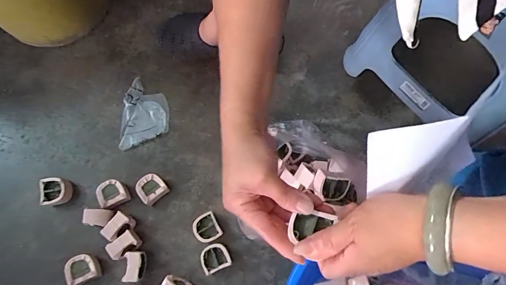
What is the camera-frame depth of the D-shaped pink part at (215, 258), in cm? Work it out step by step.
Edges: (201, 264), (228, 251)
Real size across the view ≈ 5.1 cm
Apparent size = √((228 - 201)² + (264 - 251)²) = 30 px
Focal length ≈ 330 px
Depth = focal length · real size / apparent size = 330 · 5.1 / 30 = 56.1 cm
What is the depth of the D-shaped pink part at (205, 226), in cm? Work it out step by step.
Edges: (199, 215), (213, 241)
Real size across the view ≈ 4.9 cm
Apparent size = √((213 - 199)² + (241 - 215)²) = 30 px
Depth = focal length · real size / apparent size = 330 · 4.9 / 30 = 53.9 cm
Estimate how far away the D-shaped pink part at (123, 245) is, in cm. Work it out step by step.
Edges: (109, 255), (137, 235)
Real size across the view ≈ 5.7 cm
Apparent size = √((137 - 109)² + (255 - 235)²) = 34 px
Depth = focal length · real size / apparent size = 330 · 5.7 / 34 = 55.3 cm
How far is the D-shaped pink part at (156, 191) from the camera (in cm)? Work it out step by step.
Edges: (139, 197), (162, 178)
Real size across the view ≈ 5.2 cm
Apparent size = √((162 - 139)² + (197 - 178)²) = 30 px
Depth = focal length · real size / apparent size = 330 · 5.2 / 30 = 57.2 cm
